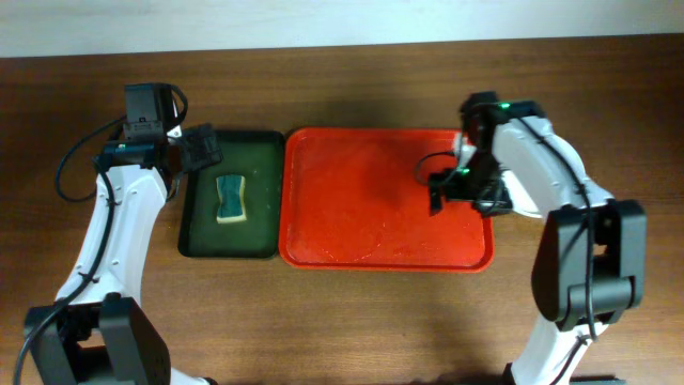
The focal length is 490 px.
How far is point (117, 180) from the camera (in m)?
0.54
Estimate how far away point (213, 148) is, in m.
0.78
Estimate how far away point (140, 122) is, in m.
0.62
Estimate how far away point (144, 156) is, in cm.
56.2
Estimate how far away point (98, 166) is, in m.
0.56
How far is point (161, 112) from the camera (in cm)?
64.4
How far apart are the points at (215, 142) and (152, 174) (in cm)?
23.8
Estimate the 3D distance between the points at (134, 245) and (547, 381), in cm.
52.9
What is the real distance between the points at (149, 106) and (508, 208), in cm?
57.6
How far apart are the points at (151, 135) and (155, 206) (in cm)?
11.7
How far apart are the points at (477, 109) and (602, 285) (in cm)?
34.1
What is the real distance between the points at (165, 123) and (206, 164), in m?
0.12
